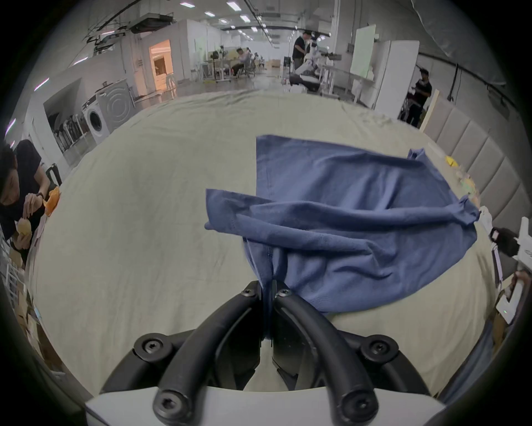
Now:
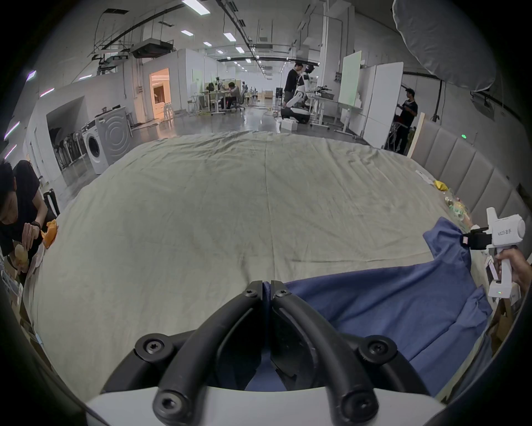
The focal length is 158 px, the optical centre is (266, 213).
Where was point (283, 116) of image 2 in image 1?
[291, 83]
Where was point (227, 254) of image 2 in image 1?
[244, 185]
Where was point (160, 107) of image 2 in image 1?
[162, 78]
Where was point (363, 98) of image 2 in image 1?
[376, 71]
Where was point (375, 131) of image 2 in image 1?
[387, 105]
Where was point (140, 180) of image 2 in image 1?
[146, 134]
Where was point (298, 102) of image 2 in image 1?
[307, 70]
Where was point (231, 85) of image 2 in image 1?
[238, 50]
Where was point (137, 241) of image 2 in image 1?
[143, 182]
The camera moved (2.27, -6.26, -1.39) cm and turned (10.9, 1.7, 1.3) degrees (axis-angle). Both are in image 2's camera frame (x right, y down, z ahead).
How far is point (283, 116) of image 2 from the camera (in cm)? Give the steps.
In image 1: (291, 83)
Lens distortion: too large to triangulate
Depth ≈ 328.9 cm
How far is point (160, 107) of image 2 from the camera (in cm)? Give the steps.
In image 1: (162, 78)
Lens distortion: too large to triangulate
Depth ≈ 467.4 cm
